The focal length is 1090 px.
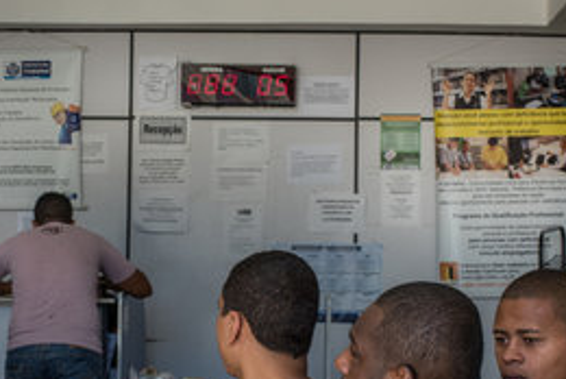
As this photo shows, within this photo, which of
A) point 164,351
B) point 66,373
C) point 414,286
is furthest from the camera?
point 164,351

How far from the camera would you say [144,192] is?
6.40 m

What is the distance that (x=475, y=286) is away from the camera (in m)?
6.36

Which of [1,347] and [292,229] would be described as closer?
[1,347]

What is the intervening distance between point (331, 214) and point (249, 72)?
3.18 ft

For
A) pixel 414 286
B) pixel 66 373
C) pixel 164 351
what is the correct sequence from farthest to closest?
1. pixel 164 351
2. pixel 66 373
3. pixel 414 286

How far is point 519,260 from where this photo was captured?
251 inches

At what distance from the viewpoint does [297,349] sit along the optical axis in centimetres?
211

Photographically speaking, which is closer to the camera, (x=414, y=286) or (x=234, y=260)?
(x=414, y=286)

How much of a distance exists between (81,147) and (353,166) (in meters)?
1.61

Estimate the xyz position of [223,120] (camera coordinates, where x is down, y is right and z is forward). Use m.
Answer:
(-0.40, -0.36, 6.46)

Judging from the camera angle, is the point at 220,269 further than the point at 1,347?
Yes

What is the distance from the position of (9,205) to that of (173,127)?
1.07 metres

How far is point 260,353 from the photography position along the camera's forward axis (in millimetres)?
2106

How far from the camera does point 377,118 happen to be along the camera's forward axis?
6475 mm

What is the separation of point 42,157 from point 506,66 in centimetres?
278

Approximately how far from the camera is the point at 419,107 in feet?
21.2

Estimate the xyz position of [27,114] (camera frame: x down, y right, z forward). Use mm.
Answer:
(-445, -1519, 6432)

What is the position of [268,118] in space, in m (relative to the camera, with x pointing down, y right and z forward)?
(-0.42, -0.09, 6.47)

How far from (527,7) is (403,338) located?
16.0ft

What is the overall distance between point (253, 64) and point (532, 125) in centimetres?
167

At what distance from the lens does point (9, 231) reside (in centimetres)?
637

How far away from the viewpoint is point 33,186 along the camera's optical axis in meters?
6.39
